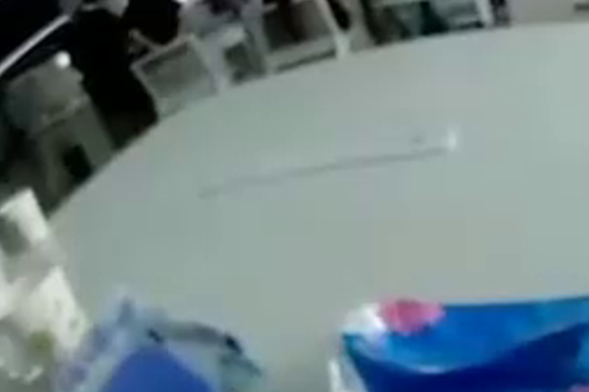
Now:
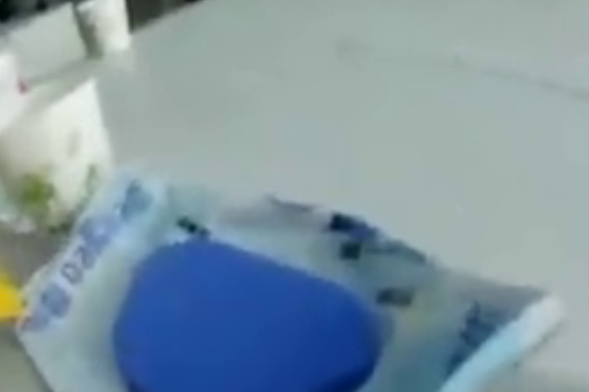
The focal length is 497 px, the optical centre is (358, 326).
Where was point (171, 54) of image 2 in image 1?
[87, 232]
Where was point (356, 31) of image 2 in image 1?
[215, 173]
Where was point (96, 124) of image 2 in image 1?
[67, 294]
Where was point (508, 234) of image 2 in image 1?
[325, 274]
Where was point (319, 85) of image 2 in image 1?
[198, 225]
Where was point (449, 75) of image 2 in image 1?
[282, 186]
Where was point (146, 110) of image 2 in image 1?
[86, 279]
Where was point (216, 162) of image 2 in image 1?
[147, 297]
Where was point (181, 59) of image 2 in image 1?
[95, 234]
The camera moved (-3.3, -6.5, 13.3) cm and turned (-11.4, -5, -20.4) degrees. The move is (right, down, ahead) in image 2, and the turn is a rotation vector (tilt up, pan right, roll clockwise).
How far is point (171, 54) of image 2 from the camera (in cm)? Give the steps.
Same point in image 1: (87, 232)
Lens distortion: too large to triangulate
Depth ≈ 47.0 cm
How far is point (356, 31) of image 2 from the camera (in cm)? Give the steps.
Same point in image 1: (215, 173)
Lens distortion: too large to triangulate
Depth ≈ 43.1 cm
